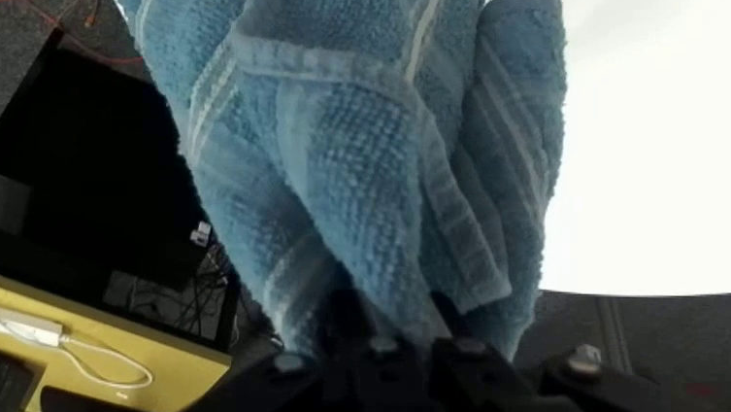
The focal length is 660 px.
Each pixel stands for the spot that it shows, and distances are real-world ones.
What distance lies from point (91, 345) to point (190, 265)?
31.3 cm

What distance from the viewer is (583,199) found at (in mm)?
846

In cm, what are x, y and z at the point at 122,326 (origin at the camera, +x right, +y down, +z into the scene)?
(-44.1, 22.0, 115.2)

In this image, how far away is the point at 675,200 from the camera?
2.771 ft

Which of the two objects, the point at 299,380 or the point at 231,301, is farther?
the point at 231,301

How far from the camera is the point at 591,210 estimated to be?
0.861m

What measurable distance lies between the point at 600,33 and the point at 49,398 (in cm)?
127.7

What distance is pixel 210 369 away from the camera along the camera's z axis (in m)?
1.238

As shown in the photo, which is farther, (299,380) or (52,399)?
(52,399)

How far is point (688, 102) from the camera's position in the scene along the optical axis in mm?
736

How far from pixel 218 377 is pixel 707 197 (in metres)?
0.855

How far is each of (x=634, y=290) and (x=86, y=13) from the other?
4.194ft

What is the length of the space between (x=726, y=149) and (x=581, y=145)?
0.475 feet

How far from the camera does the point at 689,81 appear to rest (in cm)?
71.5

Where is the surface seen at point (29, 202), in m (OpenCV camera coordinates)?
(-0.708, -0.009, 1.316)

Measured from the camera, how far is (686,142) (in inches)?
30.56

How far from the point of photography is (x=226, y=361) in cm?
122.3

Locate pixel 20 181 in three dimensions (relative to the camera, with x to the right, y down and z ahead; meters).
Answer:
(-0.708, -0.053, 1.282)

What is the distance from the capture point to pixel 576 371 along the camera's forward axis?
124 mm

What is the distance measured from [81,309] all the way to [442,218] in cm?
111.3
